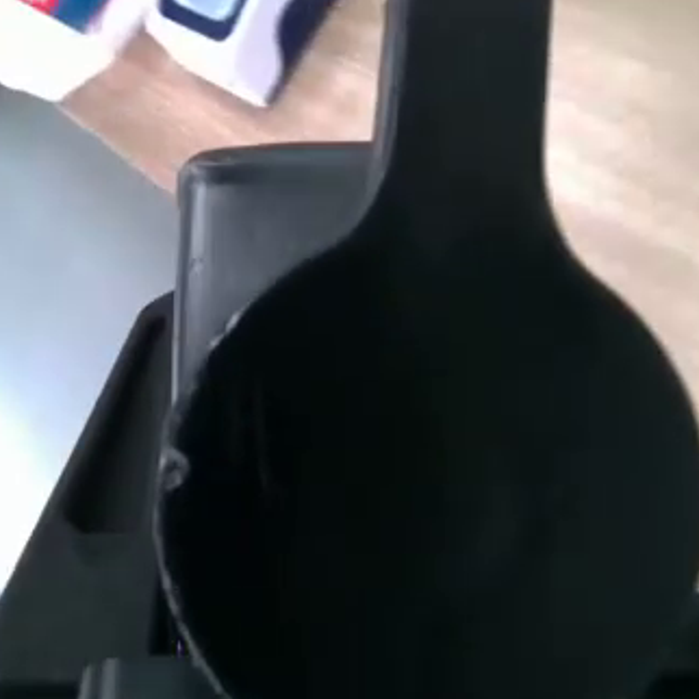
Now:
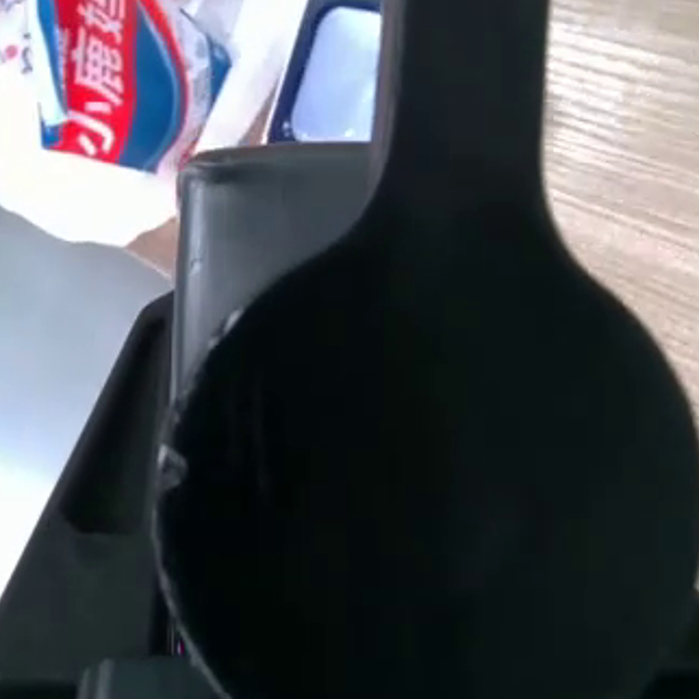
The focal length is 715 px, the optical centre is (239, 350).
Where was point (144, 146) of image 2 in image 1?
[76, 6]
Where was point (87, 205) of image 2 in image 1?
[28, 53]
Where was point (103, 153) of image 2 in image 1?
[39, 1]
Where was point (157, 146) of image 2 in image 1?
[86, 8]
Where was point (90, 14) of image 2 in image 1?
out of view
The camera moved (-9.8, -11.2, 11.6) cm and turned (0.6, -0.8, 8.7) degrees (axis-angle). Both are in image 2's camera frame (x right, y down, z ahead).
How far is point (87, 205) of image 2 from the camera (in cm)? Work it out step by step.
Match in image 1: (28, 53)
Lens distortion: small
Without the rotation = (28, 53) rotated by (-0.6, 0.8, -8.7) degrees = (-2, 97)
Disparity in y = 97 - 205 = -108 px
Pixels from centre = 97 - 350 = -253 px
Depth = (focal length · move down - pixels from centre · move ahead) / disparity = (715 · (-11.2) - (-253) · 11.6) / (-108) = (-8008 - (-2934.8)) / (-108) = -5073.2 / (-108) = 47.0 cm
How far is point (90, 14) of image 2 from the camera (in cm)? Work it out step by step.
Match in image 1: out of view, so can't triangulate
Estimated depth ≈ 38.4 cm
